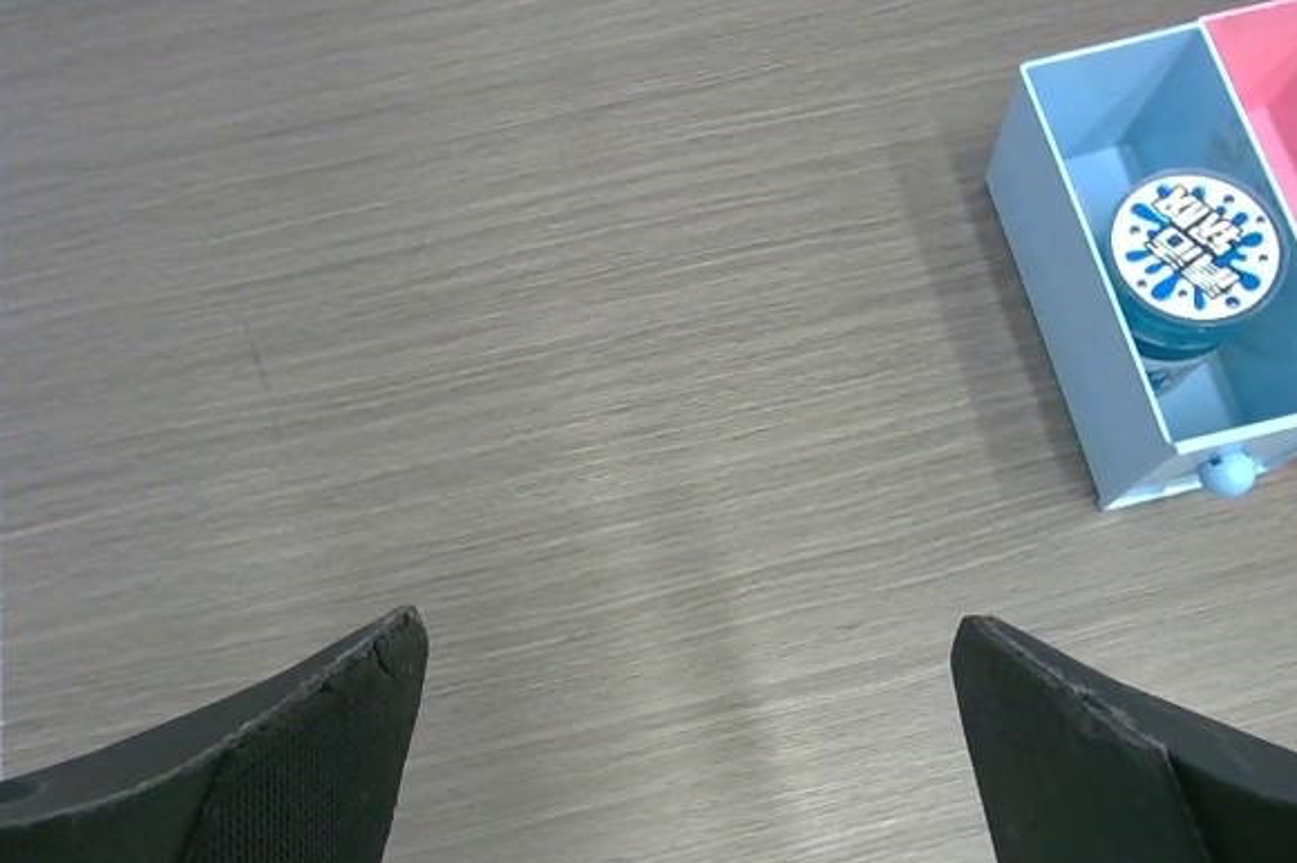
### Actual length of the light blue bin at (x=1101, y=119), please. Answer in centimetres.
18cm

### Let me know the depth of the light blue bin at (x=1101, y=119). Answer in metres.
0.38m

